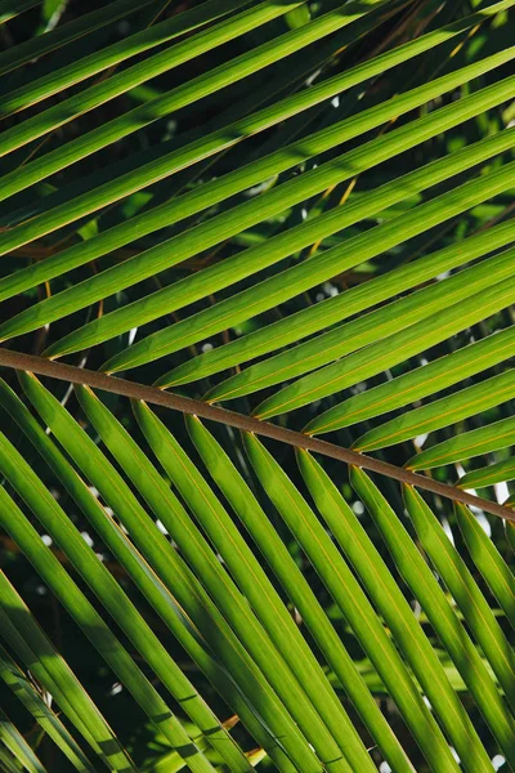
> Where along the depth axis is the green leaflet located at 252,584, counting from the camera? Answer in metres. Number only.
1.34
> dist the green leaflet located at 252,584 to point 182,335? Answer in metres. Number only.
0.27
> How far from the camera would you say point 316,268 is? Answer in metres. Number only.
1.31
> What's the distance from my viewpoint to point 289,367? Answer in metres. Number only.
1.33
